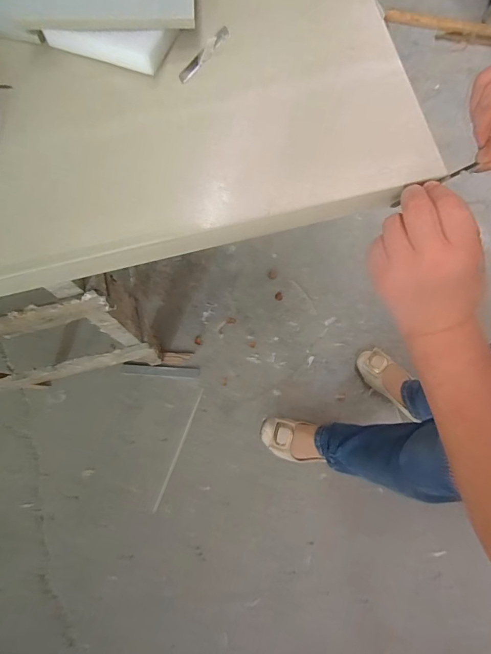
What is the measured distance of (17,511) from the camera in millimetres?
976

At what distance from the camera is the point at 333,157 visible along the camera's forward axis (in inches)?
12.80

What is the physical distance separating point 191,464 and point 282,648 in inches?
19.52

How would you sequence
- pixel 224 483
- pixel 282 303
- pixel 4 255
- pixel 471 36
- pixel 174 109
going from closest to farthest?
pixel 4 255, pixel 174 109, pixel 224 483, pixel 282 303, pixel 471 36

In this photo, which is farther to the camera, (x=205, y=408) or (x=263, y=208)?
(x=205, y=408)

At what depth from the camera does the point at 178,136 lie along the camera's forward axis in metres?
0.328

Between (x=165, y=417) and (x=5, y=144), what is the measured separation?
0.807 metres

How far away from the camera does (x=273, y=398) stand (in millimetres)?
1040

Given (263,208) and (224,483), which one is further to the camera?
(224,483)

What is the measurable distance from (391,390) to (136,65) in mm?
899

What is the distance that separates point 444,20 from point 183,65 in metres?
1.379

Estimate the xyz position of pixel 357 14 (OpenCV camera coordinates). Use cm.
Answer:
(10.3, -28.8, 35.5)

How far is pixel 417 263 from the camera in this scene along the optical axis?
29.8 centimetres

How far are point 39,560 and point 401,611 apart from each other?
0.896 m

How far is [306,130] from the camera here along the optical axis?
1.080 ft

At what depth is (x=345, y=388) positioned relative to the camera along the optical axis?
104.6cm

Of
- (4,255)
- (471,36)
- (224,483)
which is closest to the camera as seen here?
(4,255)

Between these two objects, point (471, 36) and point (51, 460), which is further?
point (471, 36)

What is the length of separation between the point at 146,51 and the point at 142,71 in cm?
1.5

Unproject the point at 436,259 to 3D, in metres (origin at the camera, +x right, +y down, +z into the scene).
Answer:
(0.144, -0.051, 0.291)

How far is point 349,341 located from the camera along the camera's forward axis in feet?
3.526

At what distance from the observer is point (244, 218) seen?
0.312 m

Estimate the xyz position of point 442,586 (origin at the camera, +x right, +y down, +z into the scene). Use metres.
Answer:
(0.488, 0.644, 0.955)
